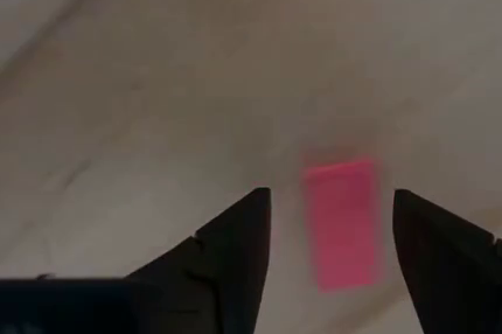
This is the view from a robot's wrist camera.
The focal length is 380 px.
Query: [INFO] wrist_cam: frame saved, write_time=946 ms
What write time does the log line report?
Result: 946 ms
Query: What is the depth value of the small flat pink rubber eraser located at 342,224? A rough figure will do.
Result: 0.13m
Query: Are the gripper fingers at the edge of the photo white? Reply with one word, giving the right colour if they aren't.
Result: Black
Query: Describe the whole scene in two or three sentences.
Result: A flat, bright pink rectangular object lies on a pale beige-grey surface. Two dark gripper fingers reach in from the bottom of the view, one on either side of it. The picture is dim and blurry, and the surface has faint, darker streaks.
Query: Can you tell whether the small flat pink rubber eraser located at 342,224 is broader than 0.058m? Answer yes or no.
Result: No
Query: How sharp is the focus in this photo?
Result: Blurry and soft
